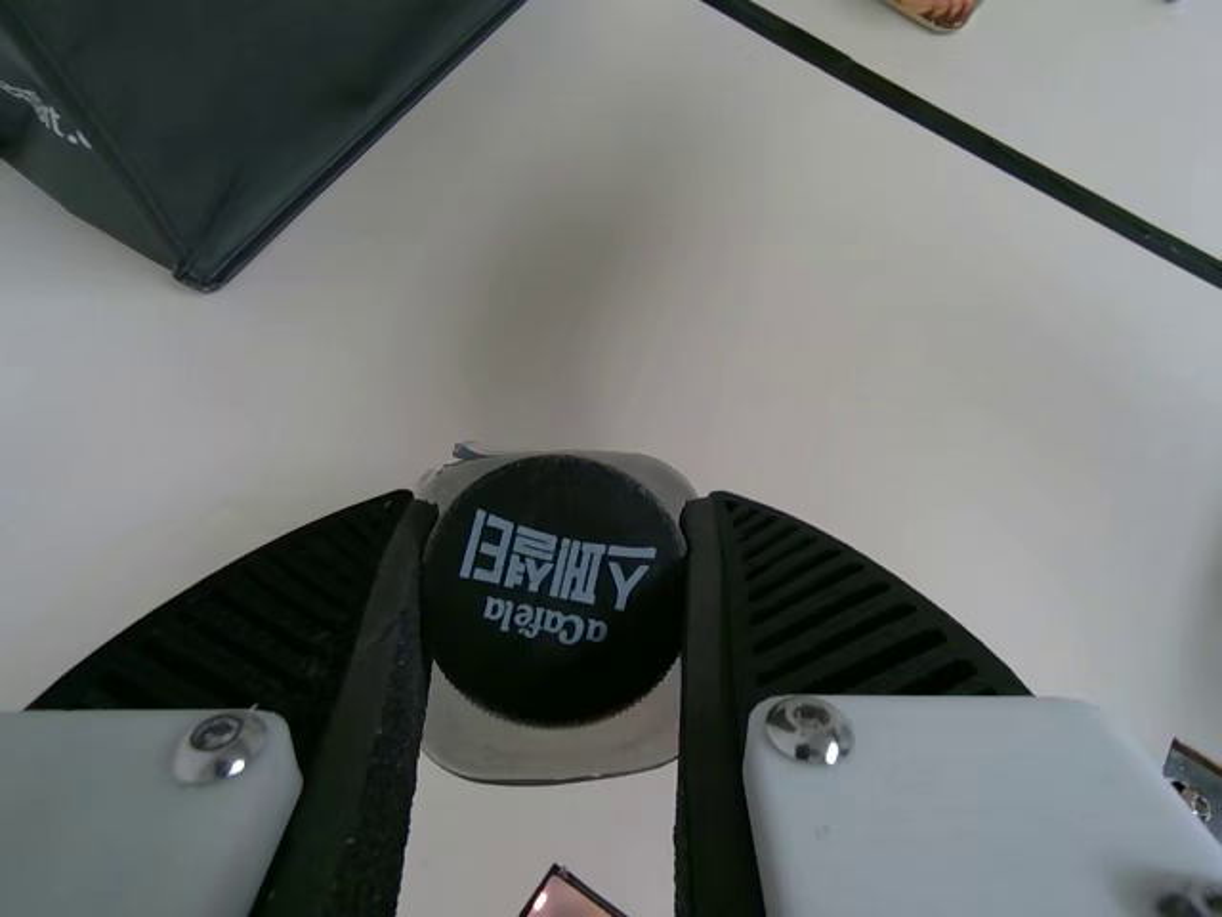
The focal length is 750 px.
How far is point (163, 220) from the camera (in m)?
0.280
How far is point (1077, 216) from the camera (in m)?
0.376
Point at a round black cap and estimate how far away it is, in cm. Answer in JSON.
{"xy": [554, 558], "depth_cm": 10.7}
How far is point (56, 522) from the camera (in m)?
0.274
